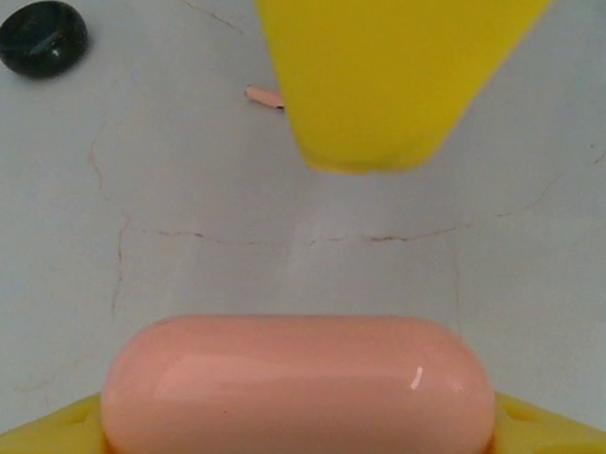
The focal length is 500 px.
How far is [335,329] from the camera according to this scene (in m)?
0.071

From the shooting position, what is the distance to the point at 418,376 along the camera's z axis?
6.6 centimetres

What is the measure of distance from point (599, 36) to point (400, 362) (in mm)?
221

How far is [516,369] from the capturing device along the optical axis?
0.159 m

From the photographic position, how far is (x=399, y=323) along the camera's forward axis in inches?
2.85

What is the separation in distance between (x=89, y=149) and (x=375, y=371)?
0.214 meters

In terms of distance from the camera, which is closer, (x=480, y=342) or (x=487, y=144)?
(x=480, y=342)

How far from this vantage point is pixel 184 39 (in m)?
0.269

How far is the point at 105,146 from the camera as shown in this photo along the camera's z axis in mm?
238

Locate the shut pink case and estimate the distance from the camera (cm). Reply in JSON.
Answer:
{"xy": [299, 421], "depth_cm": 6.5}

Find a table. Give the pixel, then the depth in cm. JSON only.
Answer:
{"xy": [558, 253], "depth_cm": 17.6}

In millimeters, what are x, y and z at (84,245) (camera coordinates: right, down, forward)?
(-94, 8, 210)

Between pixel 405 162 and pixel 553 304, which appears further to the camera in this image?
pixel 553 304

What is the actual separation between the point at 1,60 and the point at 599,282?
0.987ft

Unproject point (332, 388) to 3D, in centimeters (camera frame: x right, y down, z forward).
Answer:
(0.4, 2.1, 6.5)

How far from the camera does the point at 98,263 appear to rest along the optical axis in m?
0.205

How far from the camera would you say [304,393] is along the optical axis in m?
0.065

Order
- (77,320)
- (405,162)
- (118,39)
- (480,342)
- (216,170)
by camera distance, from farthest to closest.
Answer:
(118,39) → (216,170) → (77,320) → (480,342) → (405,162)
